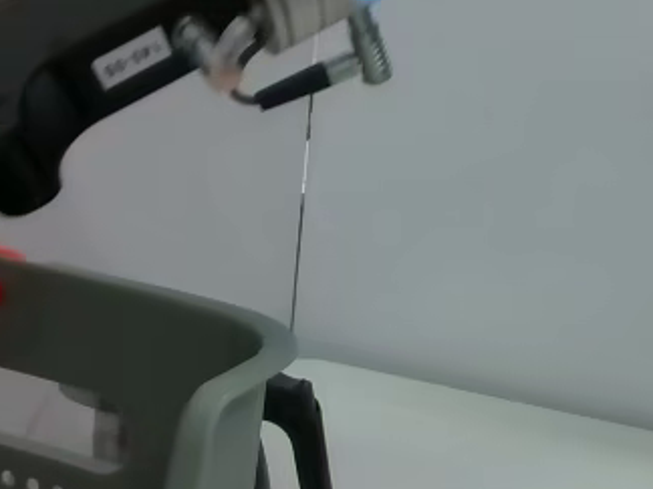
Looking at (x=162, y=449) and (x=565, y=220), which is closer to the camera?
(x=162, y=449)

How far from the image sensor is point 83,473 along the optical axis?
401 millimetres

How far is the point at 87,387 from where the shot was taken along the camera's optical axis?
0.40m

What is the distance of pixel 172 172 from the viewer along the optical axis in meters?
0.89

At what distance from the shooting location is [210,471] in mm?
295

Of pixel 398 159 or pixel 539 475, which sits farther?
pixel 398 159

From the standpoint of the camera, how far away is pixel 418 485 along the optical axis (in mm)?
736

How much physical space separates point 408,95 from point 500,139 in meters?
0.08

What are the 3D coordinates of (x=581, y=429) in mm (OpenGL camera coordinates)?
(182, -133, -862)

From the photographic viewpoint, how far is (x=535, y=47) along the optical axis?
2.910ft

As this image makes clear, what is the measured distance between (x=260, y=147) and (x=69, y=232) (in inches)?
7.16

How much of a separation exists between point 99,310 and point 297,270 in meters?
0.60

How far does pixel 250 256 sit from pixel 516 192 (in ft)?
0.70

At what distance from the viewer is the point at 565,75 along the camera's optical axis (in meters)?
0.88

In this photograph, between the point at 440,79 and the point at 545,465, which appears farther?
the point at 440,79

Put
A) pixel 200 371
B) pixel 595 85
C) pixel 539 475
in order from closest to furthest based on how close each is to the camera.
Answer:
pixel 200 371, pixel 539 475, pixel 595 85

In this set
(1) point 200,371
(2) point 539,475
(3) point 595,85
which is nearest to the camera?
(1) point 200,371

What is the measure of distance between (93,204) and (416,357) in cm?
27.8

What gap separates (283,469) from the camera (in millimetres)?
733

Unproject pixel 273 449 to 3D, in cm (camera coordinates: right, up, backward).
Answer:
(-3.3, -12.8, -76.4)

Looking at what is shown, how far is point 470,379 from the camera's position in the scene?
0.94 metres

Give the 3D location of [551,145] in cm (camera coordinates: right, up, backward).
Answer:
(16.4, 7.3, -89.2)

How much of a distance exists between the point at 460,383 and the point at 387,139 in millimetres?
197
